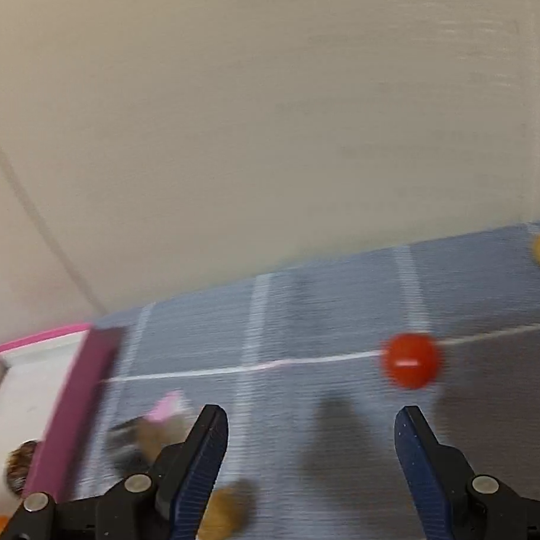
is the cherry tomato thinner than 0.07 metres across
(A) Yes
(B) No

A

